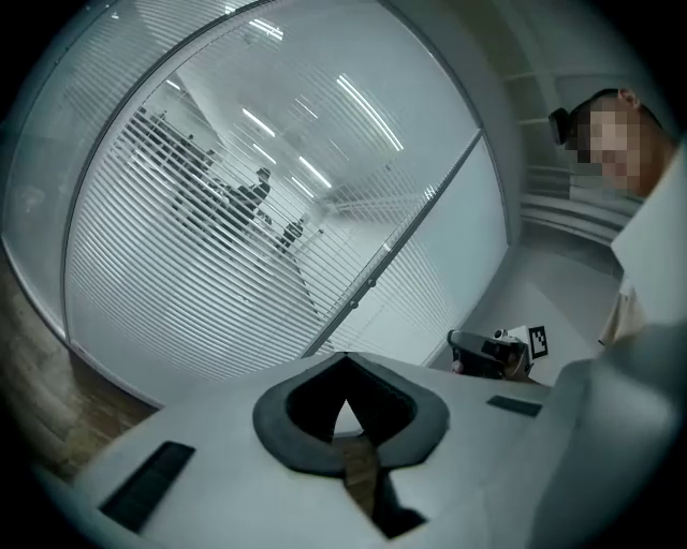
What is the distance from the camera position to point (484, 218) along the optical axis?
2.639ft

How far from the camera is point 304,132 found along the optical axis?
35.9 centimetres

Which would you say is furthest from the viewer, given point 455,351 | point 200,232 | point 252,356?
point 252,356

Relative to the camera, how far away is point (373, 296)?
0.66 meters

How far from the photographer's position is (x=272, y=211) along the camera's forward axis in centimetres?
41.1

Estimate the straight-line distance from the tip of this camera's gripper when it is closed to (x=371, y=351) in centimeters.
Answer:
75.5

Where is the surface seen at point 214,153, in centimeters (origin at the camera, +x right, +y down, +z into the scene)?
(-33.3, -31.2, 29.1)

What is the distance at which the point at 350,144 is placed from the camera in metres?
0.42

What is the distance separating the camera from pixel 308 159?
39.4 centimetres

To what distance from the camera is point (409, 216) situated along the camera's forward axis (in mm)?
592

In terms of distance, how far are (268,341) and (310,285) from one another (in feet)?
0.88

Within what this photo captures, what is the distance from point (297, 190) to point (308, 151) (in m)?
0.12

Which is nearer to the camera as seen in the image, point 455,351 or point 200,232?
point 455,351

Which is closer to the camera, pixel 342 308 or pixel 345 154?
pixel 345 154

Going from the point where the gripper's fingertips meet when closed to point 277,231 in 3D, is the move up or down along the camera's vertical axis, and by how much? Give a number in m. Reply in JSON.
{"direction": "up", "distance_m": 0.179}

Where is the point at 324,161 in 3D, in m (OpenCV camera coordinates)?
(-0.056, -0.331, 0.414)

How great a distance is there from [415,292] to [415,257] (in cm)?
18.1

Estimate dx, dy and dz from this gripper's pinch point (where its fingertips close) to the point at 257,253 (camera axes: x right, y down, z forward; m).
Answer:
(-0.258, -0.115, 0.323)

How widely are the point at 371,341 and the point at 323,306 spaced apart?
33.9 centimetres

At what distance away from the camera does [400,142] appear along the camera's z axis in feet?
1.54

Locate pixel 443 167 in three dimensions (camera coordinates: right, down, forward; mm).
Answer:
(443, -476, 575)

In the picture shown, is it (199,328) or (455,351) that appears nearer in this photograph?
(455,351)

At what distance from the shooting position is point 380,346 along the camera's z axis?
789 mm

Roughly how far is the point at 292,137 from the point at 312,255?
352mm

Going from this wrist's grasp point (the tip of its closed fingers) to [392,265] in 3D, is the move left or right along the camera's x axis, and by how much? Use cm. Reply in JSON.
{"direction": "right", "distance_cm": 18.9}

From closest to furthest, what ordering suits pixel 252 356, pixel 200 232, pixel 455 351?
pixel 455 351 < pixel 200 232 < pixel 252 356

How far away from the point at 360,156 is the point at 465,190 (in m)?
0.62
